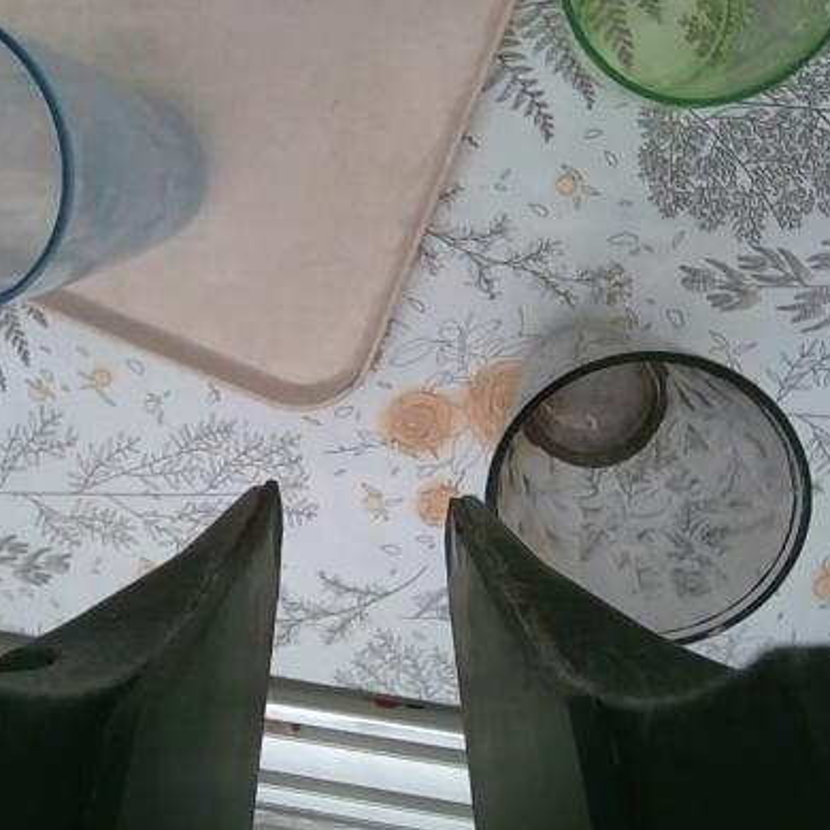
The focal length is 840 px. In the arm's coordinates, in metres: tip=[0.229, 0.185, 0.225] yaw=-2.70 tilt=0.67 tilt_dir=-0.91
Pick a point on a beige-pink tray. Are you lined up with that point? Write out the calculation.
Beige-pink tray: pixel (322, 28)
Going straight down, the gripper lands at: (455, 342)
Error right in the image: about -0.055 m
Error up in the image: about 0.124 m
Image right, in the arm's axes = (cos(yaw), sin(yaw)) = (cos(-2.70), sin(-2.70)) = (-0.904, -0.427)
Image up, in the arm's axes = (-sin(yaw), cos(yaw)) = (0.427, -0.904)
Move = error right * image right + error up * image up = -0.055 * (-0.904, -0.427) + 0.124 * (0.427, -0.904) = (0.103, -0.089) m
Goal = tip + move = (0.229, 0.185) + (0.103, -0.089) = (0.332, 0.096) m
Distance to move = sqrt(0.103^2 + (-0.089)^2) = 0.136 m
Lined up (within 0.02 m)? 0.136 >= 0.02, so no
